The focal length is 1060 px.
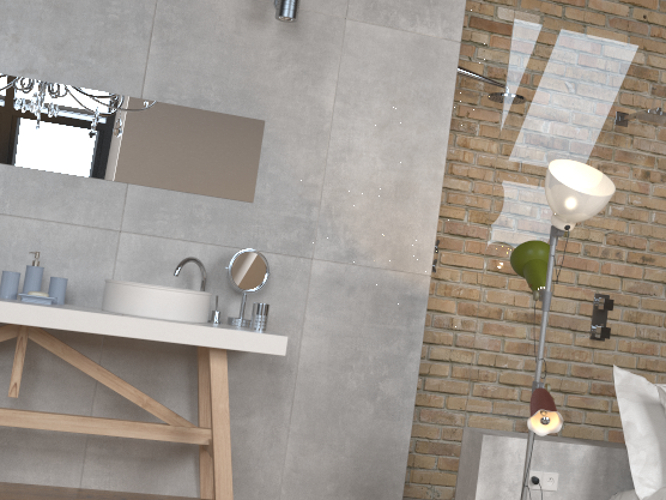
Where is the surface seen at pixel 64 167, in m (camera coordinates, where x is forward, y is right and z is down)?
(4.59, -1.16, -0.36)

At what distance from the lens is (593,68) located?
178 inches

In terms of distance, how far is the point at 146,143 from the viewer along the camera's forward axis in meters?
4.68

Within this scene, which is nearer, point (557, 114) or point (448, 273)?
point (557, 114)

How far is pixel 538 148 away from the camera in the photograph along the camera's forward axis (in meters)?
4.45

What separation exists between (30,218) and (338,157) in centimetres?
138

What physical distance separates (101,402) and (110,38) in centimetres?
158

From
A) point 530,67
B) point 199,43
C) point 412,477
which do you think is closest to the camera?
point 530,67

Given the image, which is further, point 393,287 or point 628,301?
point 393,287

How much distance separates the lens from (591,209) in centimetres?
386

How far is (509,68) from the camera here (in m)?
4.43

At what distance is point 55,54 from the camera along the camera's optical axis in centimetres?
459

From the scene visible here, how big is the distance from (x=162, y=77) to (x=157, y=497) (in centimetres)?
182

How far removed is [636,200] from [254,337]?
175 centimetres

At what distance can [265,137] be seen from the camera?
4.82 meters

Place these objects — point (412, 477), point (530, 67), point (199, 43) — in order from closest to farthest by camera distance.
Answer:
point (530, 67) < point (199, 43) < point (412, 477)

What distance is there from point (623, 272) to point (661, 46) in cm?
102

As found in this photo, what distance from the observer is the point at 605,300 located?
14.8ft

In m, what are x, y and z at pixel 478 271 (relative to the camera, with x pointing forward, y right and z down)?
(5.51, 0.76, 0.11)

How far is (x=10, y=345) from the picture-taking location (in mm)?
4543

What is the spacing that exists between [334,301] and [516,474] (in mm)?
1182

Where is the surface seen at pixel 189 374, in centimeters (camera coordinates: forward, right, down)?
(472, -63, 54)

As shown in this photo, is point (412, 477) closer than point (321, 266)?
No
